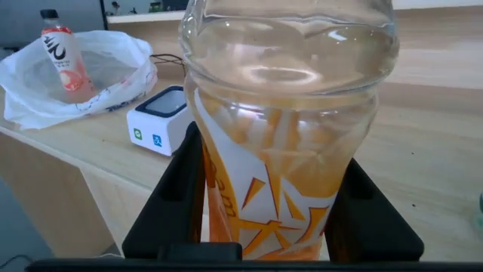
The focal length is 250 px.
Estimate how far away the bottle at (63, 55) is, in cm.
54.3
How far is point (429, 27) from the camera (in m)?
0.47
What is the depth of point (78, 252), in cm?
123.1
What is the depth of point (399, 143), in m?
0.35
